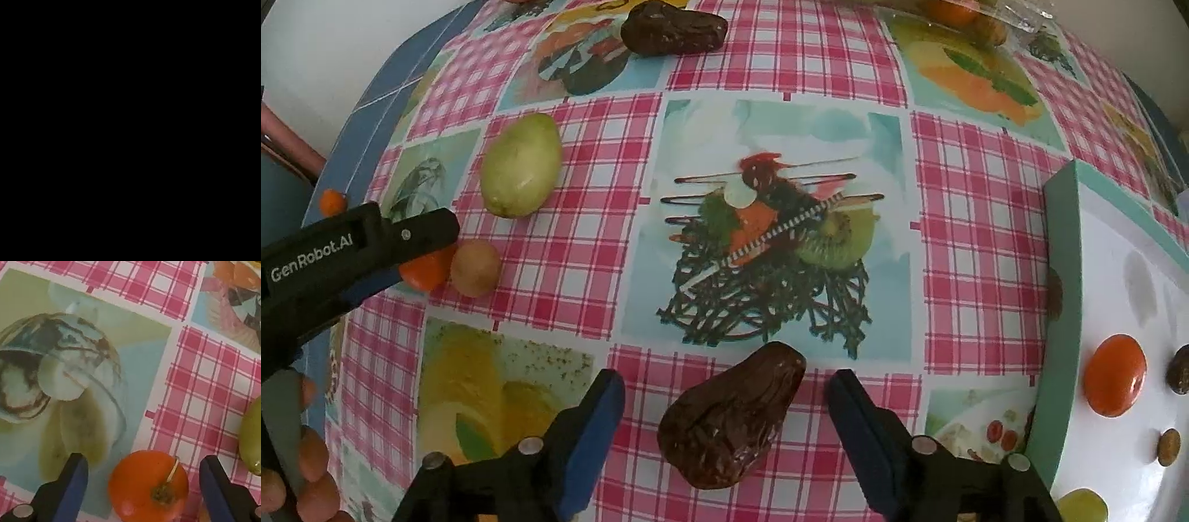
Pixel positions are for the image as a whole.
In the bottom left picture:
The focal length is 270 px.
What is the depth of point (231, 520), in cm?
6.8
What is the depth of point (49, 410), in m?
0.130
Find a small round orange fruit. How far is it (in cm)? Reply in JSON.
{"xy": [149, 490], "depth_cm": 9.9}
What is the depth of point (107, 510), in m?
0.122
